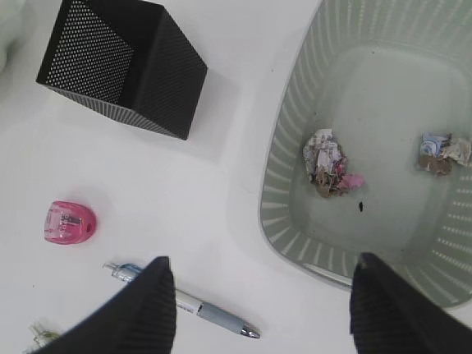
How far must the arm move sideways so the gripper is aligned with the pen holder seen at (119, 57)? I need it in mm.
117mm left
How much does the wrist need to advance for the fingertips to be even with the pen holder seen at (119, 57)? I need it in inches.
approximately 11in
